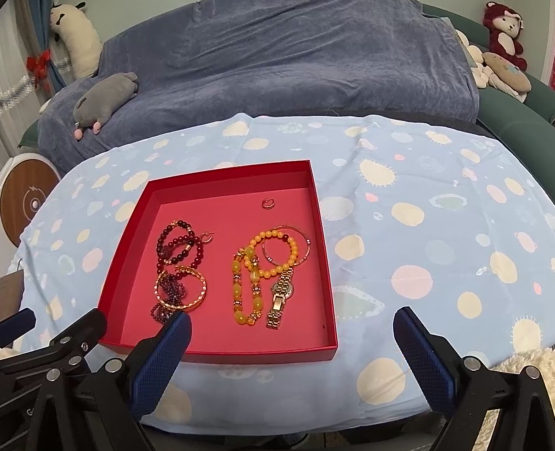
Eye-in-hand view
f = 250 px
Work out how far pixel (432, 329) is from the camera's viewpoint. Roughly is fine.
20 centimetres.
the camera and pixel (129, 71) less than 50 centimetres apart?
No.
Give me the range from the camera to pixel (185, 326). Roughly is fine.
10 centimetres.
does pixel (115, 394) sit further than 10 centimetres away from the lens
No.
Pixel (223, 162) — depth? Roughly is fine.
44 centimetres.
What is the distance between pixel (223, 162) and pixel (115, 394), measured point to point? Roughly is fine.
42 centimetres.
Find the depth of pixel (274, 236). Roughly is fine.
30 centimetres.
